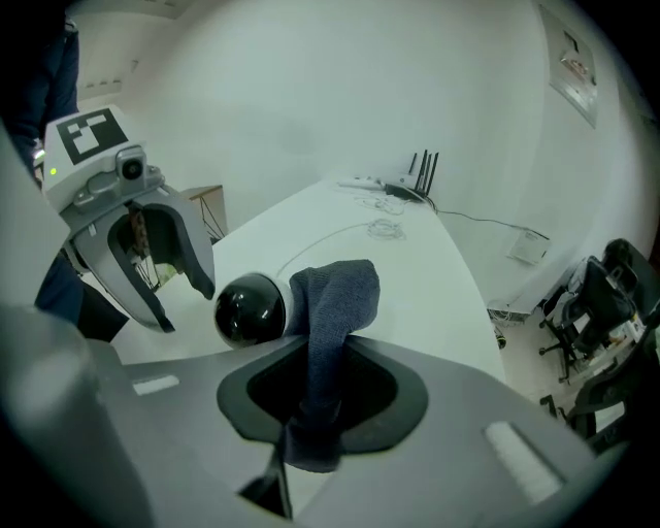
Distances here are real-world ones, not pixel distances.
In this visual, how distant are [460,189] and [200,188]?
1976mm

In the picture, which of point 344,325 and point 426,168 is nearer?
point 344,325

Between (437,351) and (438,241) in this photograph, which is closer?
(437,351)

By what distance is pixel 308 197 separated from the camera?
2.002 ft

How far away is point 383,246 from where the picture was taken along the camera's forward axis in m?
0.340

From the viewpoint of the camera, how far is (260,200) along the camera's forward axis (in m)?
1.109

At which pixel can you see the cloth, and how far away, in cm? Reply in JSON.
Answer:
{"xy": [336, 299], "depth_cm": 10.1}

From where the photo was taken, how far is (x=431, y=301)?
22.3 centimetres

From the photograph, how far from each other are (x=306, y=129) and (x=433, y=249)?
91.4 centimetres

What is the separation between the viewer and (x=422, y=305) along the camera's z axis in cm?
21.8

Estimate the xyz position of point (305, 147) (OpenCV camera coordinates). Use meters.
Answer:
(-0.130, -0.659, 0.819)

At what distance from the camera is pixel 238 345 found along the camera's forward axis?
0.095 m

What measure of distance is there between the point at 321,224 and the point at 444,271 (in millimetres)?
320

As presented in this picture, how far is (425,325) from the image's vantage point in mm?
191

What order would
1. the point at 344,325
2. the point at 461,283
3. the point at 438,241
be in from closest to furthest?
the point at 344,325, the point at 461,283, the point at 438,241

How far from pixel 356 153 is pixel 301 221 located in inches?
24.73

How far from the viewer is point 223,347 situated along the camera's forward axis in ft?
0.521

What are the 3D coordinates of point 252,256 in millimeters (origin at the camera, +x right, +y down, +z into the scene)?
(-157, -3, 307)
